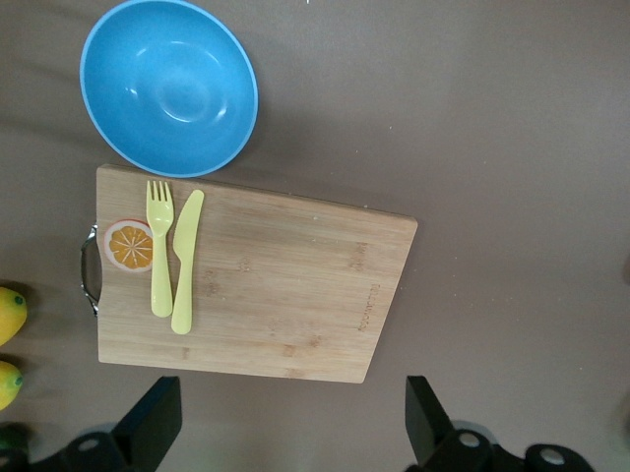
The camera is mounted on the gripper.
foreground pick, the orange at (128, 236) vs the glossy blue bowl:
The glossy blue bowl
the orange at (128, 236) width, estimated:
2 inches
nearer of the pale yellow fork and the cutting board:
The pale yellow fork
